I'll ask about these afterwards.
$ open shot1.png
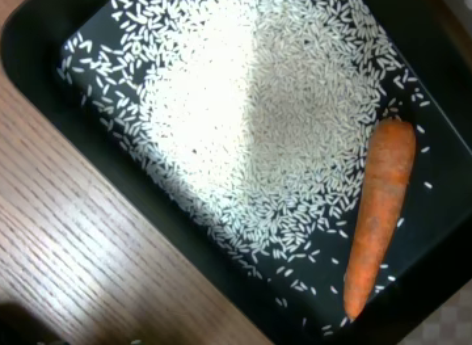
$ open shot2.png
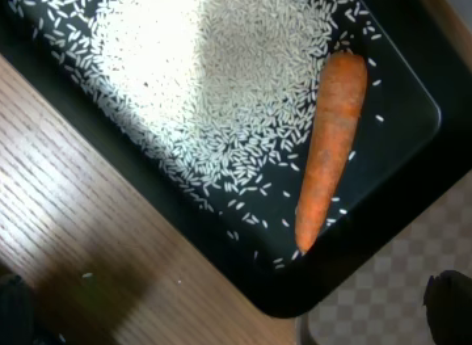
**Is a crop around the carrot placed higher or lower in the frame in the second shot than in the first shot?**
Higher

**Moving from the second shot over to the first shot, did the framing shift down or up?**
Up

